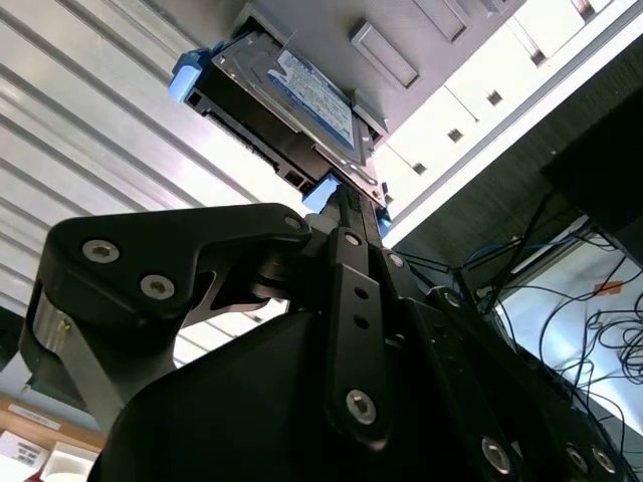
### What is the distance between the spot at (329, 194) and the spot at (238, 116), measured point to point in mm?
Roughly 52mm in a straight line.

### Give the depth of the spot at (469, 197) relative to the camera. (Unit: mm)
Roughly 1249mm from the viewpoint.

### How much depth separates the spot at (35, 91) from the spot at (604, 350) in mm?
Close to 1087mm.

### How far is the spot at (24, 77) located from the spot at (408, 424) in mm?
Just about 377mm.

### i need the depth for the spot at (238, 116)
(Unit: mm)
I'd say 170mm.

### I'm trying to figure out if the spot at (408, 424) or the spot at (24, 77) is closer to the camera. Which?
That would be the spot at (408, 424).

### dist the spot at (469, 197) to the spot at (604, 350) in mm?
I'd say 773mm.

